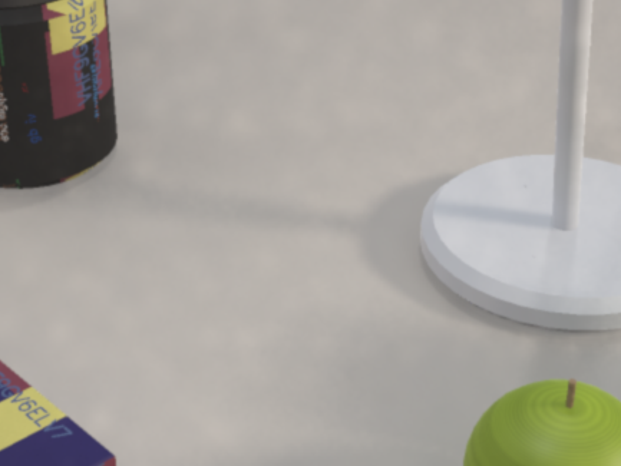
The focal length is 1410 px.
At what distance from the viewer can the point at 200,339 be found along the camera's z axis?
582 mm

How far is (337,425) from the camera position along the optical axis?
536 millimetres

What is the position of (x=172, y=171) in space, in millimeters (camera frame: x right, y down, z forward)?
(-68, -31, 698)

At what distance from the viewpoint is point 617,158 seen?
2.335 ft

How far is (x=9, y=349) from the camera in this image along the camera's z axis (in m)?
0.576

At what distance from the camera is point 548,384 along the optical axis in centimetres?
46.6

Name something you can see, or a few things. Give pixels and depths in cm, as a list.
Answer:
- jar (17, 50): 63.8 cm

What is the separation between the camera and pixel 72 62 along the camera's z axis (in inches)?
25.74

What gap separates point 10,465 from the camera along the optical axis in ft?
1.526

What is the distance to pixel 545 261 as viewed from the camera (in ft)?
1.967
